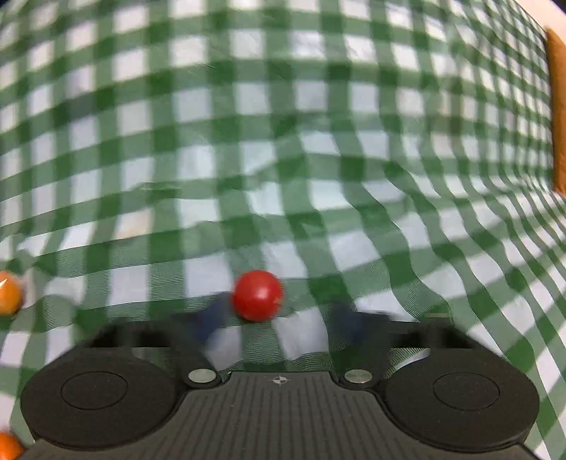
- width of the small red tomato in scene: 2.7 centimetres
